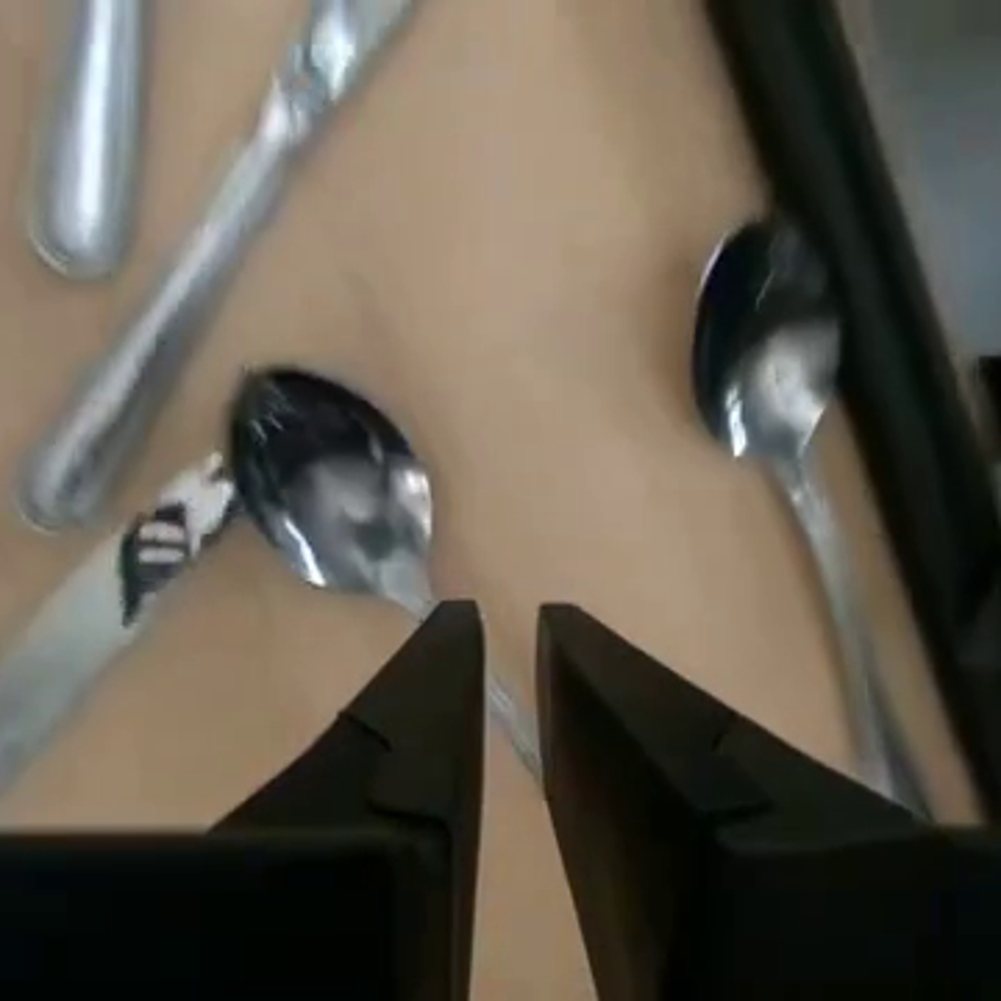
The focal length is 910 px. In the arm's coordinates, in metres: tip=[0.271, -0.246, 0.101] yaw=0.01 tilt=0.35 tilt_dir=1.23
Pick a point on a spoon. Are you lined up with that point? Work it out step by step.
Spoon: pixel (335, 513)
Going straight down, the gripper lands at: (408, 569)
Offset right in the picture ≈ -0.017 m
Offset up in the picture ≈ 0.013 m
Picture right, in the arm's axes = (cos(yaw), sin(yaw)) = (cos(0.01), sin(0.01)) = (1.000, 0.010)
Picture up, in the arm's axes = (-sin(yaw), cos(yaw)) = (-0.010, 1.000)
Move = offset right × picture right + offset up × picture up = -0.017 × (1.000, 0.010) + 0.013 × (-0.010, 1.000) = (-0.017, 0.013) m
Goal = tip + move = (0.271, -0.246) + (-0.017, 0.013) = (0.254, -0.233) m
Distance to move = √((-0.017)² + 0.013²) = 0.021 m
Lined up (within 0.02 m)? 0.021 ≥ 0.02, so no
